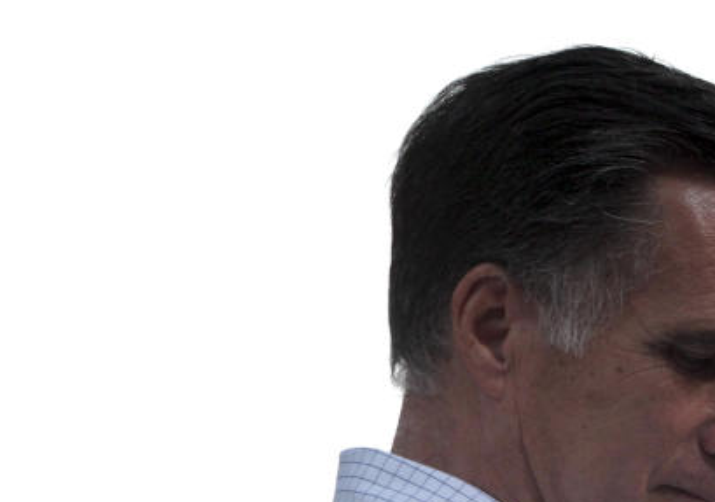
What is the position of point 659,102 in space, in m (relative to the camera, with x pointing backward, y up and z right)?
(-4.95, 0.17, 0.35)

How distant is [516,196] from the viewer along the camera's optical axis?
16.0 feet

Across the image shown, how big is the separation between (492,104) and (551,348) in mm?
396

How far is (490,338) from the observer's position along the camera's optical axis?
4872 mm

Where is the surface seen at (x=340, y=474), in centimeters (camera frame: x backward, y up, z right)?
(-483, -26, -2)

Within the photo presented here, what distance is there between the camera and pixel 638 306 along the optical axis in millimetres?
4737

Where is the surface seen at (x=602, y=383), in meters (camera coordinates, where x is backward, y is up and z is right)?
(-4.73, -0.15, 0.27)

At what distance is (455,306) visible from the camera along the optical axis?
16.1 feet

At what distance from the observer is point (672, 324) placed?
4.74 m

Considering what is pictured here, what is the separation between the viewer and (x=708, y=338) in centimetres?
472

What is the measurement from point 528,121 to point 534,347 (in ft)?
0.96

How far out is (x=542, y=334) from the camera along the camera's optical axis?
4.78 m

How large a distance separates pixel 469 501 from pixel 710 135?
1.89 ft

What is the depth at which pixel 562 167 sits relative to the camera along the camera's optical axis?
15.9 ft

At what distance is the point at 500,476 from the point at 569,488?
0.09 metres

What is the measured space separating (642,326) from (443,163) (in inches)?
17.8

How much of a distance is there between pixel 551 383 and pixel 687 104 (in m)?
0.42

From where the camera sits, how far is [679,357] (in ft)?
15.5
